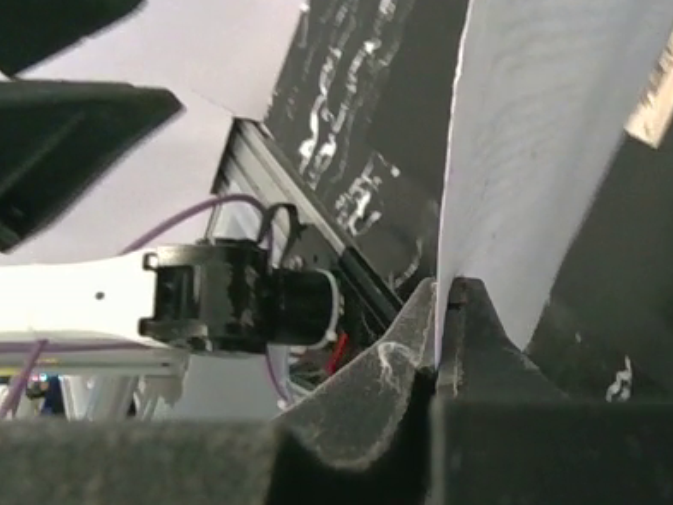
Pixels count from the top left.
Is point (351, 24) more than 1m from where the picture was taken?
No.
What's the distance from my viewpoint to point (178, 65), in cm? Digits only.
82.1
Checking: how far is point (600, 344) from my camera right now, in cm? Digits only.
38.7
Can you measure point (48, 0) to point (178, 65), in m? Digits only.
0.464
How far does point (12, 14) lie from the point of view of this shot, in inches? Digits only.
14.4
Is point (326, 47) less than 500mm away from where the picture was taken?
No.
